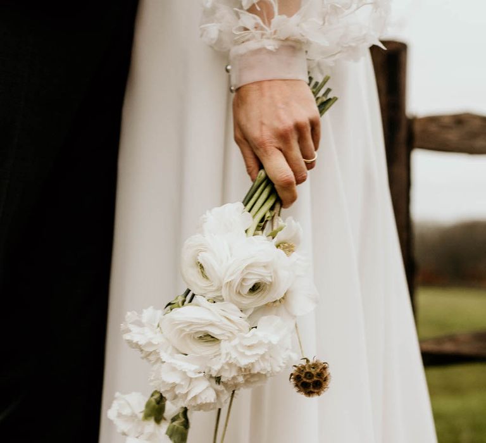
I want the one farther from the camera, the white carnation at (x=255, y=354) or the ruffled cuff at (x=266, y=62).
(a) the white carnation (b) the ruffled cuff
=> (b)
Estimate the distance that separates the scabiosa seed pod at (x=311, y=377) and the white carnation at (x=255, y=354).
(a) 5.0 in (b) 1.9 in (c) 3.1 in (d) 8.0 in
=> (c)
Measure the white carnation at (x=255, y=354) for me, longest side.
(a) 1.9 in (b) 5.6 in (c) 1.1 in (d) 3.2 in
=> (d)
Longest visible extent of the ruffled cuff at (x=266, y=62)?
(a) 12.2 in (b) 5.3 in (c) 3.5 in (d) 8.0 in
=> (c)
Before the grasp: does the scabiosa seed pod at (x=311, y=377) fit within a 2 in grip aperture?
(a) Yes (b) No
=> (a)
